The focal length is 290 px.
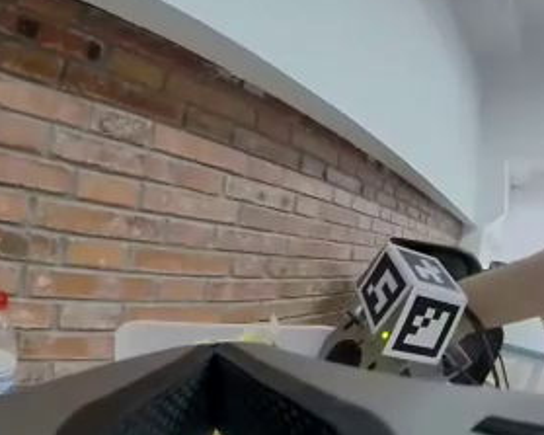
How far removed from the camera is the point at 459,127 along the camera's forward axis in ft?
5.228

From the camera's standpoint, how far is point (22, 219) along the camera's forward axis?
13.55 inches

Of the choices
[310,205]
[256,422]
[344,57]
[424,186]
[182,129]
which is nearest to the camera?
[256,422]

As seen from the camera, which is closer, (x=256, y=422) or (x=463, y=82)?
(x=256, y=422)

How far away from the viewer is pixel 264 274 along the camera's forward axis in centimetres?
74.1

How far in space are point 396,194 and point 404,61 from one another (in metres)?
0.557

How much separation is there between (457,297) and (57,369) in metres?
0.587

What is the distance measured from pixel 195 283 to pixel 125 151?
0.309m

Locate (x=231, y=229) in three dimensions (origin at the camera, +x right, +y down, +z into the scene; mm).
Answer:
(-89, 26, 647)

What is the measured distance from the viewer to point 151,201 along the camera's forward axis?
0.504 meters

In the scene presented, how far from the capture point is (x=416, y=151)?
1053mm

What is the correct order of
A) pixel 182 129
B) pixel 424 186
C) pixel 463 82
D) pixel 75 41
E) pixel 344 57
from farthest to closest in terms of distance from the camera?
pixel 463 82 → pixel 424 186 → pixel 344 57 → pixel 182 129 → pixel 75 41

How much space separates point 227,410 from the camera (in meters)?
0.097

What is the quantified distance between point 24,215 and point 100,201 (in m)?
0.128

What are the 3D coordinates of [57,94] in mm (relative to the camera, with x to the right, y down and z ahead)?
(-331, -196, 357)

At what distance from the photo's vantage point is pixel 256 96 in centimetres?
65.6

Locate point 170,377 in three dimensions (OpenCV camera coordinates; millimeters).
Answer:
(-29, 49, 79)

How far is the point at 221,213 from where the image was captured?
623 mm

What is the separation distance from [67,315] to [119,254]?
0.142 m

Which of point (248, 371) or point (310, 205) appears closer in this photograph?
point (248, 371)

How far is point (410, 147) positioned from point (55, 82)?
1049 millimetres

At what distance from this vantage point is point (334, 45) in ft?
2.072

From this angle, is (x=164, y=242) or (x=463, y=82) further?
(x=463, y=82)
